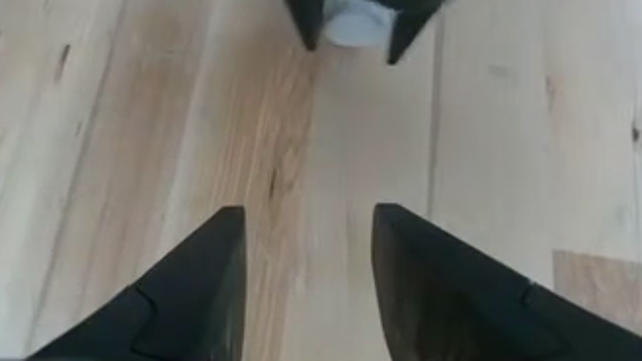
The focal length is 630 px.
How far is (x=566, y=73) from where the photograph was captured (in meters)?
0.25

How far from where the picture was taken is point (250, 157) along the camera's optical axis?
0.22m

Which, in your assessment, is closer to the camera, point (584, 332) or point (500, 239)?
point (584, 332)

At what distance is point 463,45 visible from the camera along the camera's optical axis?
9.83 inches

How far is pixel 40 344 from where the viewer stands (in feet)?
0.63

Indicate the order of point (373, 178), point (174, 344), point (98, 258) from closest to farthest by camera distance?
1. point (174, 344)
2. point (98, 258)
3. point (373, 178)

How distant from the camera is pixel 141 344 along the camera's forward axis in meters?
0.06

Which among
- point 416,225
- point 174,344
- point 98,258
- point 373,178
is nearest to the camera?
point 174,344

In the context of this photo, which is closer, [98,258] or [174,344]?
[174,344]

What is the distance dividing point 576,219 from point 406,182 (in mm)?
60

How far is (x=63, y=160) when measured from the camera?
0.21 m

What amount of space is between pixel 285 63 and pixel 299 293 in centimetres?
8.5

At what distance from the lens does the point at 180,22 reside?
23.5 centimetres

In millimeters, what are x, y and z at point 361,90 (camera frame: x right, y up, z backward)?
(15, 34, -236)

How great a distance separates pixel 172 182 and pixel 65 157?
38mm

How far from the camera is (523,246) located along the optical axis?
0.23 metres

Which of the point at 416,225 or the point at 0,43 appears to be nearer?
the point at 416,225

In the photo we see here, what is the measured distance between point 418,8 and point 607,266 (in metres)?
0.15

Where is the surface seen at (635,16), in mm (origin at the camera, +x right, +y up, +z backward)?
(128, 68, -267)

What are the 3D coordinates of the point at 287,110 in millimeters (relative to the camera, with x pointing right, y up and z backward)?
(-13, 26, -230)

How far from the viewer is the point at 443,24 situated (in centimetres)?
25.2

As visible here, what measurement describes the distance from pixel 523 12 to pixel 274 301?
154 mm

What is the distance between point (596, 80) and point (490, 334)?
0.697ft
